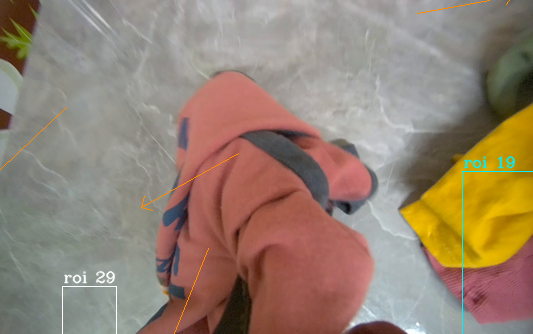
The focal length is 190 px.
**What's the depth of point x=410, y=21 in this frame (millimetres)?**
It's about 232 mm away.

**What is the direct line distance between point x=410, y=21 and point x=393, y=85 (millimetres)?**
My estimate is 87 mm.

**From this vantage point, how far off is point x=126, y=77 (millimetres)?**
I'd estimate 246 mm.

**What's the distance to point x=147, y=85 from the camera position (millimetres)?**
It's about 242 mm away.

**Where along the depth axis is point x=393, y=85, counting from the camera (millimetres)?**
218 mm.

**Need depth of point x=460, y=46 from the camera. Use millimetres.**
Roughly 221 mm.

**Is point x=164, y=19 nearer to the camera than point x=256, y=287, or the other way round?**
Point x=256, y=287 is nearer the lens.

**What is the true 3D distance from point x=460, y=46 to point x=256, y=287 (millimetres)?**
Straight line: 328 mm.

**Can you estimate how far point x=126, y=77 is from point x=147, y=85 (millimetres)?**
Best guess: 32 mm.

